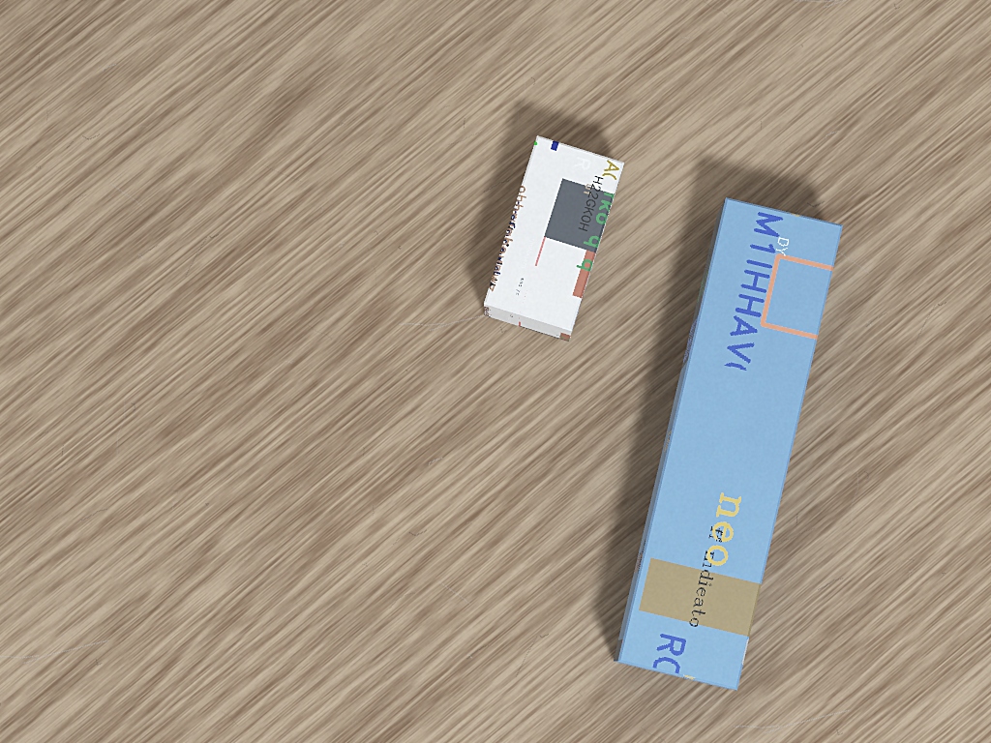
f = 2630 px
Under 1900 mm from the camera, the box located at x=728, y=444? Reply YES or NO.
YES

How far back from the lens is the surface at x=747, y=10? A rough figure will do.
1011 mm

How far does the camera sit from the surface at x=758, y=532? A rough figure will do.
950 mm

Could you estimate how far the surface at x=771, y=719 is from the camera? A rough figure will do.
981 mm

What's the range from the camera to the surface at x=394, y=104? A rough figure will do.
1007 mm

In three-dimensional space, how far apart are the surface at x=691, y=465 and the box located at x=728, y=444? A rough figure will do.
15 mm

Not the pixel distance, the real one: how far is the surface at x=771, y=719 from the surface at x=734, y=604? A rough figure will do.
60 mm

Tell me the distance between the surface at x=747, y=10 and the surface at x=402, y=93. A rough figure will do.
137 mm

